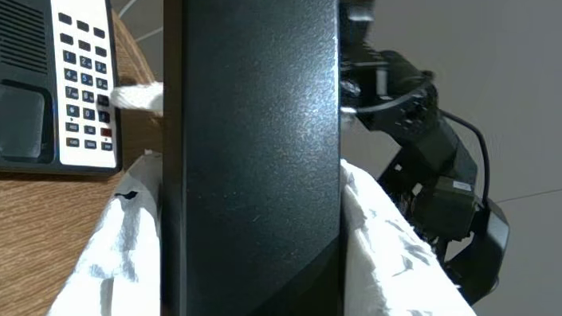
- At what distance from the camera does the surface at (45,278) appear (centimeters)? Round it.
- 39 centimeters.
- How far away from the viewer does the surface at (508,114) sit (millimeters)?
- 921 millimeters.
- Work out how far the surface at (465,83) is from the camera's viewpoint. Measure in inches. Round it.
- 37 inches.
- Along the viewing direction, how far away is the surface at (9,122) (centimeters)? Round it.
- 35 centimeters.
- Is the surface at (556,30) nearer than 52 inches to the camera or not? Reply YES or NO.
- YES.
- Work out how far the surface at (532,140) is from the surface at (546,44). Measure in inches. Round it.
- 6 inches.
